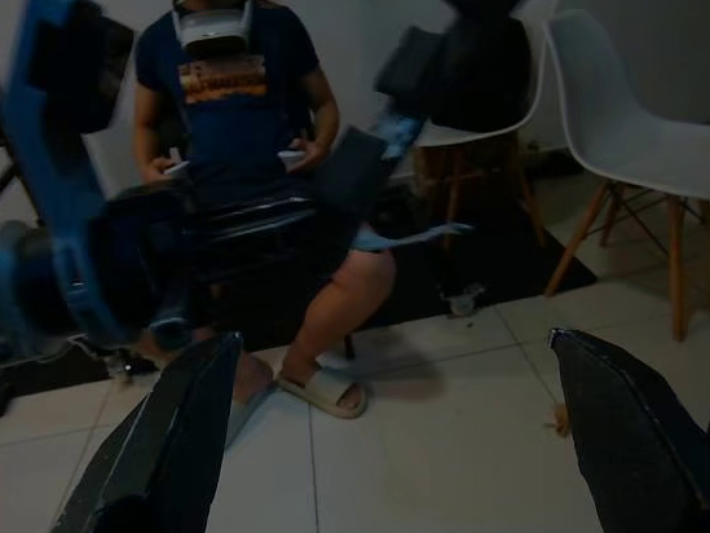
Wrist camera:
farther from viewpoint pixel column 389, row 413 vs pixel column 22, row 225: Pixel column 389, row 413.
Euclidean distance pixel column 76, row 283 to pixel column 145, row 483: 11 cm.
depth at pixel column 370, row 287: 98 cm.
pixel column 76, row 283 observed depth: 16 cm.
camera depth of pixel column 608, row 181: 122 cm.
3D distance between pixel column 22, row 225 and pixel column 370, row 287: 81 cm.
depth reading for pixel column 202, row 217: 17 cm.
